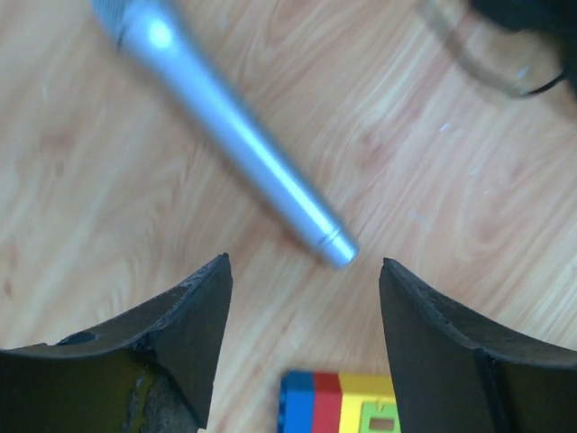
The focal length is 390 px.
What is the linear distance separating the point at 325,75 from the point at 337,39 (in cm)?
2.7

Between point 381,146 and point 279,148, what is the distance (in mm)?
79

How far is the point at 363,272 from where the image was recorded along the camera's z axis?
0.29m

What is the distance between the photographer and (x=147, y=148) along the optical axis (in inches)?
11.18

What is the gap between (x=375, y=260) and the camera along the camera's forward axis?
0.29 metres

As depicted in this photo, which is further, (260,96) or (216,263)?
(260,96)

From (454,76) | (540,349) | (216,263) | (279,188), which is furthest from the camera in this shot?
(454,76)

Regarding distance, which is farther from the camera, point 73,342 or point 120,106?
point 120,106

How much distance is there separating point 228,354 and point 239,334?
0.69 inches

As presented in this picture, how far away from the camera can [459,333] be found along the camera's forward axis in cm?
8.0

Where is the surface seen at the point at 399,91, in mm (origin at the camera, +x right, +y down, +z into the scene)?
(81, -90, 279)

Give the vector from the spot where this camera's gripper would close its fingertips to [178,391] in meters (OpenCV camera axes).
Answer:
(-0.032, 0.022, -0.058)

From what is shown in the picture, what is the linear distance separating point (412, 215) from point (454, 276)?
58 millimetres

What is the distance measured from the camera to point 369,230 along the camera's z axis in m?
0.29

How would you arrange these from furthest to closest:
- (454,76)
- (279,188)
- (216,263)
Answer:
(454,76)
(279,188)
(216,263)

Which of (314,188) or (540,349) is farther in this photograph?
(314,188)

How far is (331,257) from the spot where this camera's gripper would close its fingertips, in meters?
0.12

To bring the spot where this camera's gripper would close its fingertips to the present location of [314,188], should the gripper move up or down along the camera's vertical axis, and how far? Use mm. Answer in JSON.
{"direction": "up", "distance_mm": 38}

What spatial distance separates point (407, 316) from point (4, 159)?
0.989ft

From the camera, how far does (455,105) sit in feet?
0.92

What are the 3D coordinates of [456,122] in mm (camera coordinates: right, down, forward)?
(124, -69, 280)

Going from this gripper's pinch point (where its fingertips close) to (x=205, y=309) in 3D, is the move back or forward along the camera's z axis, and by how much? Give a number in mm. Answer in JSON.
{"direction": "back", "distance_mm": 37}

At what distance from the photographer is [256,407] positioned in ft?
0.98

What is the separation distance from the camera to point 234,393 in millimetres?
299

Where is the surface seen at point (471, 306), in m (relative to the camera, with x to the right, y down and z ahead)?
(0.141, 0.069, 0.291)

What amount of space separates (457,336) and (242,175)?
0.22 m

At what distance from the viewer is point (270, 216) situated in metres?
0.29
